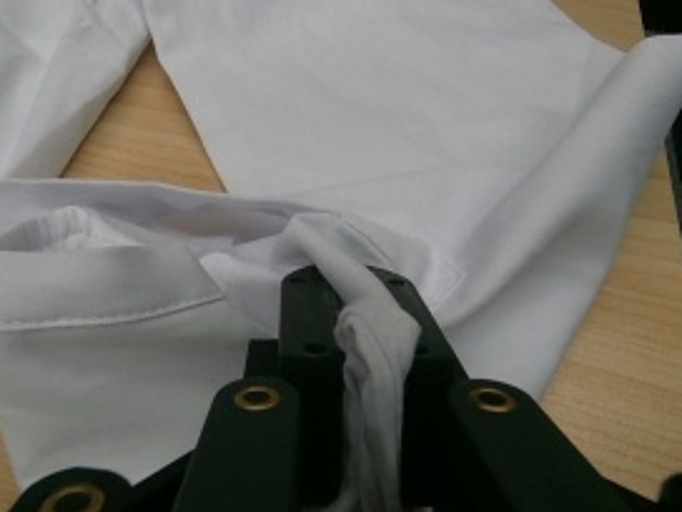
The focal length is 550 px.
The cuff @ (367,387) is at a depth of 8 cm.
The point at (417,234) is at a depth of 14 cm.
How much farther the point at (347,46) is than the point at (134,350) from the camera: 9 cm.
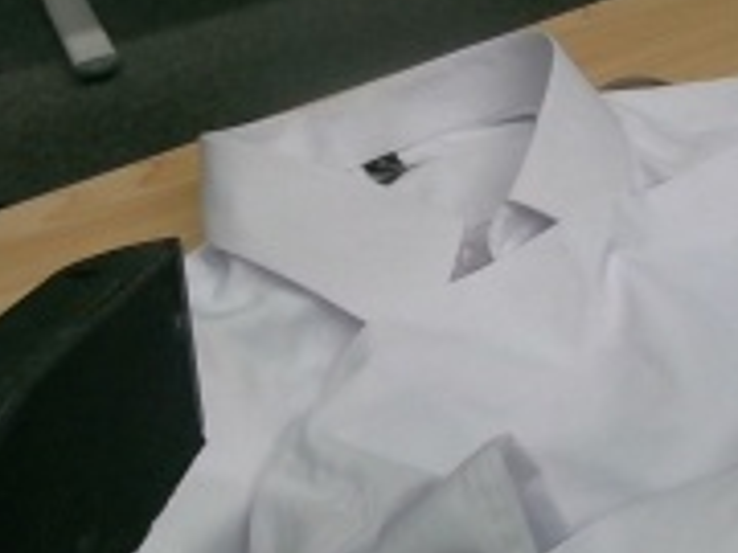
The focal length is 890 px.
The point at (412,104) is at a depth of 39 cm.
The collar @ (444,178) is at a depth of 36 cm.
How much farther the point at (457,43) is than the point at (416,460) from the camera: 122 cm.
